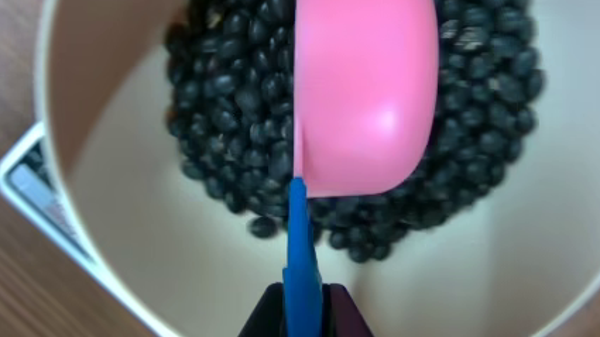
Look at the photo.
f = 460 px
In the comparison between the spot at pixel column 597, row 59 and the spot at pixel column 442, row 317, the closer to the camera is the spot at pixel column 597, row 59.
The actual distance between the spot at pixel column 175, row 72 and the spot at pixel column 366, row 199 is close to 8.5 cm.
Of the two, the spot at pixel column 379, row 27 and the spot at pixel column 494, row 75, the one nearest the camera is the spot at pixel column 379, row 27.
Straight-line distance, the spot at pixel column 442, row 317 to the spot at pixel column 357, row 246: 4.2 cm.
Looking through the camera, the spot at pixel column 366, row 199 is about 17.5 cm away.
As the crow flies, the spot at pixel column 597, row 59 to the spot at pixel column 494, row 75 is 3.3 cm.
The spot at pixel column 175, row 72 is at a depth of 16.4 cm.
